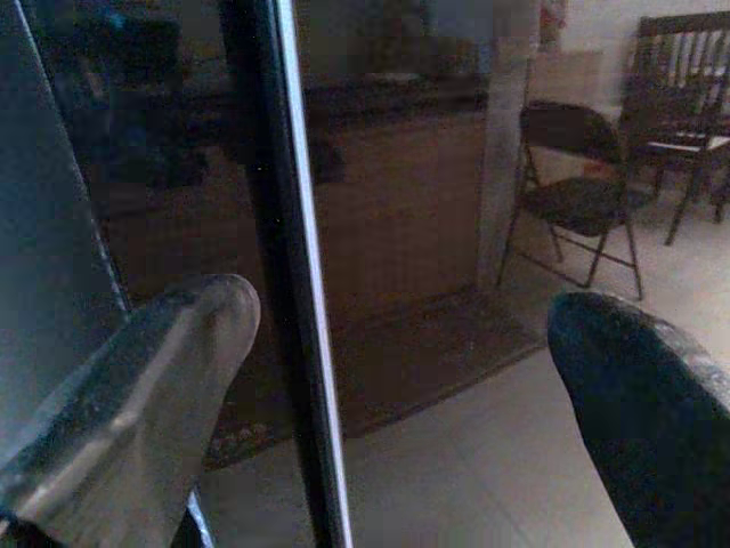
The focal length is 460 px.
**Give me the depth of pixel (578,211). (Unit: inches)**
9.4 inches

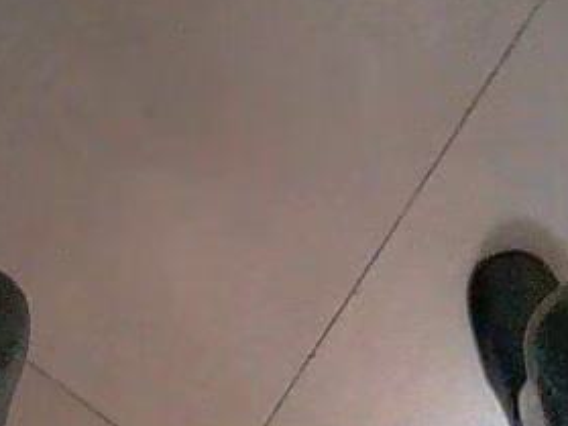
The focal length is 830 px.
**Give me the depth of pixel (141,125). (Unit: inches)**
28.5 inches

